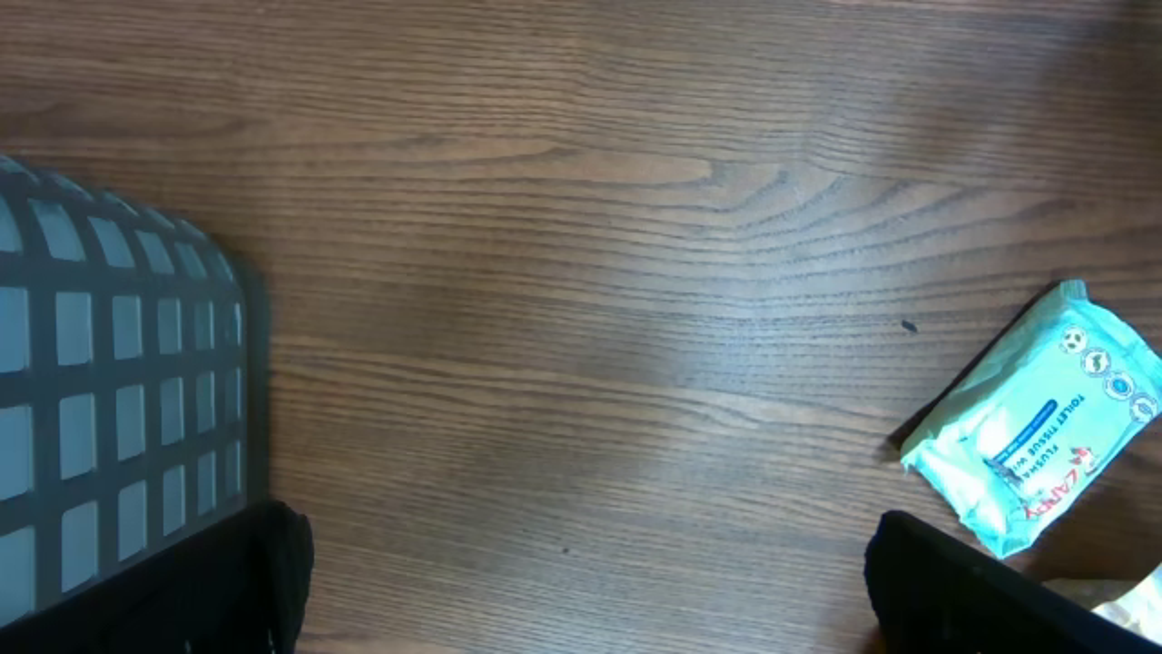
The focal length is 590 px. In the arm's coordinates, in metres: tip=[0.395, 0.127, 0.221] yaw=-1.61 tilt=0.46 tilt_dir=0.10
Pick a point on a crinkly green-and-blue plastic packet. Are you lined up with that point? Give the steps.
Crinkly green-and-blue plastic packet: at (1046, 409)
Going straight down, the gripper lands at: (608, 389)
Gap right in the picture: about 0.210 m
Gap up in the picture: about -0.003 m
Picture right, in the arm's axes = (cos(yaw), sin(yaw)) = (cos(-1.61), sin(-1.61)) = (-0.039, -0.999)
Picture up, in the arm's axes = (-sin(yaw), cos(yaw)) = (0.999, -0.039)
Move = gap right * picture right + gap up * picture up = 0.210 * (-0.039, -0.999) + (-0.003) * (0.999, -0.039) = (-0.011, -0.210) m
Goal = tip + move = (0.395, 0.127) + (-0.011, -0.210) = (0.384, -0.083) m
Distance to move = sqrt((-0.011)^2 + (-0.210)^2) = 0.210 m
Lined up (within 0.02 m)? 0.210 >= 0.02, so no
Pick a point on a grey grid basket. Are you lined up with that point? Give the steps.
Grey grid basket: at (122, 298)
Going straight down, the gripper lands at: (608, 389)
Gap right in the picture: about -0.175 m
Gap up in the picture: about 0.041 m
Picture right, in the arm's axes = (cos(yaw), sin(yaw)) = (cos(-1.61), sin(-1.61)) = (-0.039, -0.999)
Picture up, in the arm's axes = (-sin(yaw), cos(yaw)) = (0.999, -0.039)
Move = gap right * picture right + gap up * picture up = -0.175 * (-0.039, -0.999) + 0.041 * (0.999, -0.039) = (0.048, 0.173) m
Goal = tip + move = (0.395, 0.127) + (0.048, 0.173) = (0.443, 0.300) m
Distance to move = sqrt(0.048^2 + 0.173^2) = 0.180 m
Lined up (within 0.02 m)? 0.180 >= 0.02, so no
